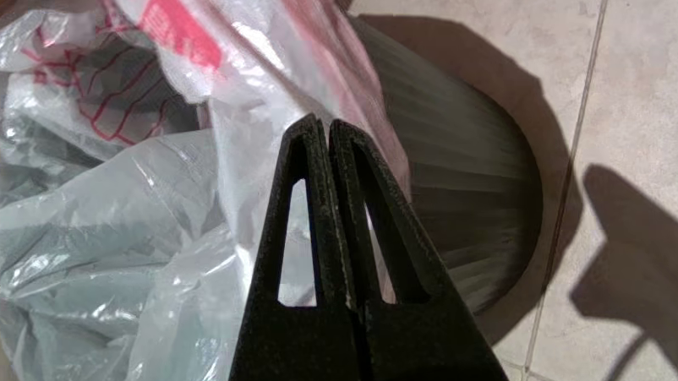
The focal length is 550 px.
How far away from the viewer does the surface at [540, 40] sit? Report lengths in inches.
15.6

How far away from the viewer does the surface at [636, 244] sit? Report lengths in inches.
14.2

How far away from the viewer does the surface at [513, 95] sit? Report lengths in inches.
16.0

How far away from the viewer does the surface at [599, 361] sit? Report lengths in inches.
14.6

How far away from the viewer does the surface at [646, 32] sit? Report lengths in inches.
14.1

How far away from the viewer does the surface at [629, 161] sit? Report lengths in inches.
14.3

